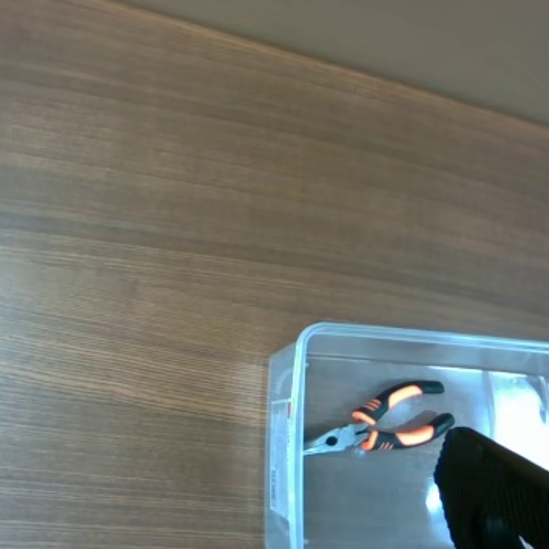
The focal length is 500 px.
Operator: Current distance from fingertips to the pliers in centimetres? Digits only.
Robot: 35.6
